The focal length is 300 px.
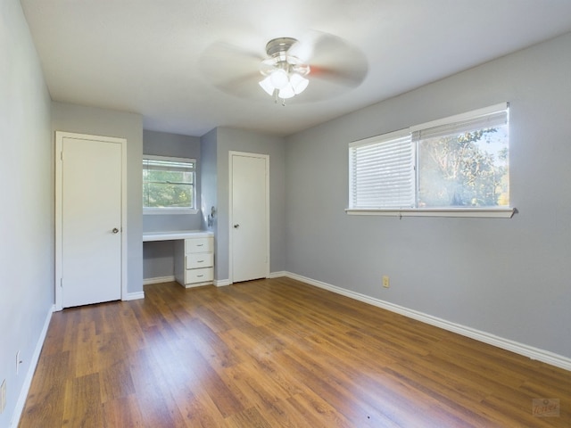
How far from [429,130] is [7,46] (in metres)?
3.21

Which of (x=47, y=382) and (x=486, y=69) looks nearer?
(x=47, y=382)

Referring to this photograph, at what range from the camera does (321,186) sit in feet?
14.4

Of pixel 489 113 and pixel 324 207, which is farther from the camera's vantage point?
pixel 324 207

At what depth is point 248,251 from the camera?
15.8 ft

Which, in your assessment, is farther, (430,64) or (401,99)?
(401,99)

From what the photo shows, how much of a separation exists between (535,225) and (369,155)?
1.82 metres

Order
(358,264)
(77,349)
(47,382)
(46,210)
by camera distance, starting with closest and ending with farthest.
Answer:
(47,382)
(77,349)
(46,210)
(358,264)

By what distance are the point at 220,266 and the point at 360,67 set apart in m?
3.27

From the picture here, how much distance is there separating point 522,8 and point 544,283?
1.91 m

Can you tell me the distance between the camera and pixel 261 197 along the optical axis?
4.95 metres

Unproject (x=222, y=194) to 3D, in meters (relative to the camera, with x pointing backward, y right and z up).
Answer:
(-4.55, -0.95, 0.29)

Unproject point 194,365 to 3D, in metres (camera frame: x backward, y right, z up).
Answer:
(-2.23, -0.68, -1.13)

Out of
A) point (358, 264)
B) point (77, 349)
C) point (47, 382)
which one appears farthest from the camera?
point (358, 264)

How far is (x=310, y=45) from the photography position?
229cm

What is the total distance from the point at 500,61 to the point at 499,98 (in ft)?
1.00

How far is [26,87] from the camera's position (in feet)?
6.71

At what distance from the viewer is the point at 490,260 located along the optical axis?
255 centimetres

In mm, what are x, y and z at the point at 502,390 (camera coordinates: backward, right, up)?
(-1896, 1372, -1113)

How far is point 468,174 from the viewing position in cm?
273

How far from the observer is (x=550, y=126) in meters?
2.22

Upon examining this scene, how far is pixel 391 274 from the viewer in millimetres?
3373

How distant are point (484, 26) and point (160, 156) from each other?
4313mm
